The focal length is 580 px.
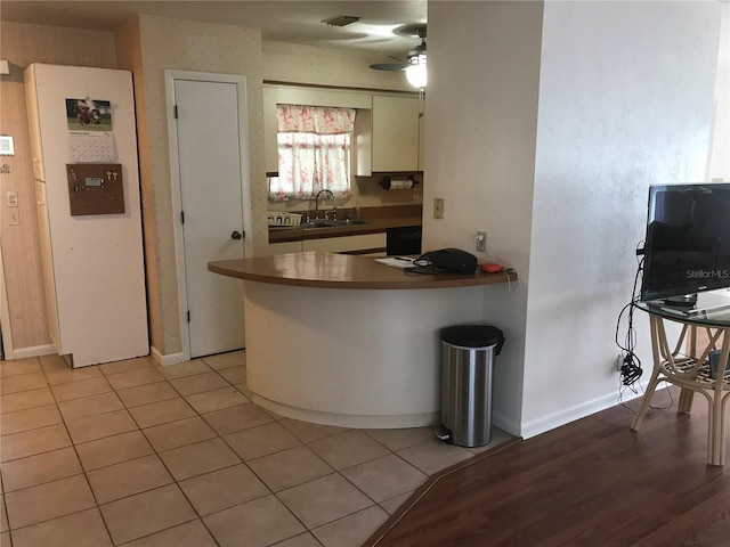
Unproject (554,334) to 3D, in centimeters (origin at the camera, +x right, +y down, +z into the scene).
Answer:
(108, 35, 327)

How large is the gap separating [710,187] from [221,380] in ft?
10.8

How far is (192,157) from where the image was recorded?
4.24m

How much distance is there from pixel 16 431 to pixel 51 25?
2863 millimetres

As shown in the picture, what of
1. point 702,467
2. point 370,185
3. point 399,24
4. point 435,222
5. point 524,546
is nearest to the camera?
point 524,546

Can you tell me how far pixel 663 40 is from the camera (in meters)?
3.40

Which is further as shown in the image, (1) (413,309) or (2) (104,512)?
(1) (413,309)

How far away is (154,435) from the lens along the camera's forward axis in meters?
3.27

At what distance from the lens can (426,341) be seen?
10.8ft

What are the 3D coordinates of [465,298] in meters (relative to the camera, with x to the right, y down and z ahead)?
(0.59, 0.14, 3.34)

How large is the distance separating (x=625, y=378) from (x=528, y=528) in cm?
162

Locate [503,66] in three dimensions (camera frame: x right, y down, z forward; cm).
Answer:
(74, -110, 306)

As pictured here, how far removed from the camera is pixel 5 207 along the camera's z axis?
4289mm

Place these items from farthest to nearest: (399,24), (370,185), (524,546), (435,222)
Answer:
(370,185) → (399,24) → (435,222) → (524,546)

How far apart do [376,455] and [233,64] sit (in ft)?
9.93

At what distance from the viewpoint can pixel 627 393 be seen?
3754mm

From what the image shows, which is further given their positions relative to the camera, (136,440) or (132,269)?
(132,269)

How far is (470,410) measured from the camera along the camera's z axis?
10.2 ft

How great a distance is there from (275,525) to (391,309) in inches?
50.3

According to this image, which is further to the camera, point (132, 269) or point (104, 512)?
point (132, 269)

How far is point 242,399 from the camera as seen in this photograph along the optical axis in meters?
3.77

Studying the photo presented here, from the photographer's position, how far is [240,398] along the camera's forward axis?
379 cm

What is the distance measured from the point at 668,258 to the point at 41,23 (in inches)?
175
